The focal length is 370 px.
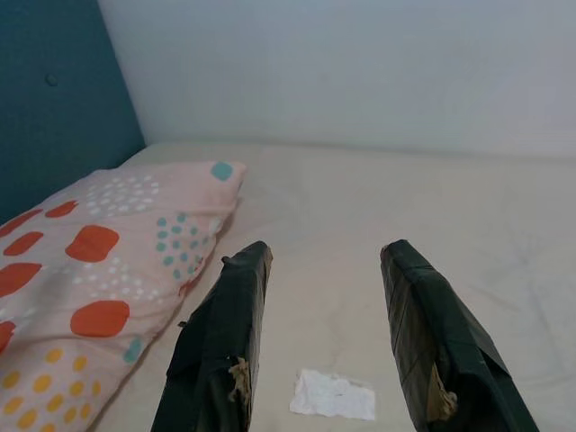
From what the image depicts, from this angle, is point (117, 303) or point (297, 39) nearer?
point (117, 303)

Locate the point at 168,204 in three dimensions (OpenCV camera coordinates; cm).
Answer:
(-17.8, -1.1, 54.1)

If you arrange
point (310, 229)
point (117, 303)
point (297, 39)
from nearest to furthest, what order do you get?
point (117, 303), point (310, 229), point (297, 39)

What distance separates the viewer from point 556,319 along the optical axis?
1.564 feet

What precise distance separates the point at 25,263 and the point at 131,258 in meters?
0.124

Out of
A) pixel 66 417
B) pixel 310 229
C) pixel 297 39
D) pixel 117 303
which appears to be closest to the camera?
pixel 66 417

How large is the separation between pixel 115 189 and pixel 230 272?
1.801 ft

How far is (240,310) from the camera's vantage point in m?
0.070

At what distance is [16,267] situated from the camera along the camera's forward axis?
44.0 cm

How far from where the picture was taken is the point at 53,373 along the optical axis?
1.187ft

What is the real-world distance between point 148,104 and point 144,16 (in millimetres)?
220

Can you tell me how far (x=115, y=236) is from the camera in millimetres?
481

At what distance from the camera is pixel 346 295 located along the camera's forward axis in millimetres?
536

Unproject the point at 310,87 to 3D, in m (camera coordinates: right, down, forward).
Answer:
(0.052, -0.291, 0.848)

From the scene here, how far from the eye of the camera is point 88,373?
384mm

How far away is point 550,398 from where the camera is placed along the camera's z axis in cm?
40.0

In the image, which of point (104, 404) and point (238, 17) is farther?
point (238, 17)

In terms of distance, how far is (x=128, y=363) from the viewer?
16.96 inches

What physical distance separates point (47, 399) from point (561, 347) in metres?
0.577

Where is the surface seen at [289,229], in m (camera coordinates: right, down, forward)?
(0.003, 0.033, 0.668)

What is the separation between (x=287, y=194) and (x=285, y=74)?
298 mm

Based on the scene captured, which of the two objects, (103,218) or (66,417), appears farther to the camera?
(103,218)

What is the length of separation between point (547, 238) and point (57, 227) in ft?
2.481
